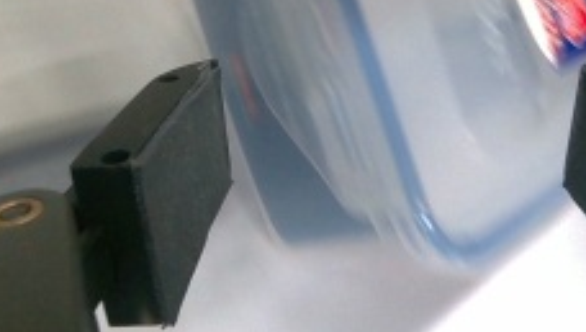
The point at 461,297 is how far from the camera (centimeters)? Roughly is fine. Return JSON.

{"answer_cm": 20}

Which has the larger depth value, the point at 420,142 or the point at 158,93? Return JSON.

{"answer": "point at 420,142"}

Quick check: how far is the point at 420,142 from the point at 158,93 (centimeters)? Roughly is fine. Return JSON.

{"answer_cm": 6}

